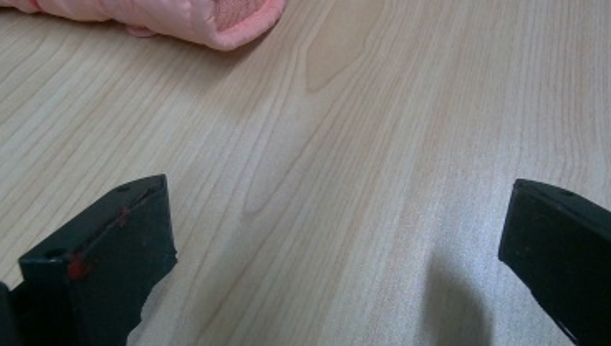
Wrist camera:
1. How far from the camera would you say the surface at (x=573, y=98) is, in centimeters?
14.3 cm
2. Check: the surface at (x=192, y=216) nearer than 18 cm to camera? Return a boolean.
True
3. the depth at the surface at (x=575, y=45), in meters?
0.159 m
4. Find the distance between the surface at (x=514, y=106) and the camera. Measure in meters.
0.142 m
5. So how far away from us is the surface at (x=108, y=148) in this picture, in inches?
5.3 in
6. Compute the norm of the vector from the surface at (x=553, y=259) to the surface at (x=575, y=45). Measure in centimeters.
13.0 cm
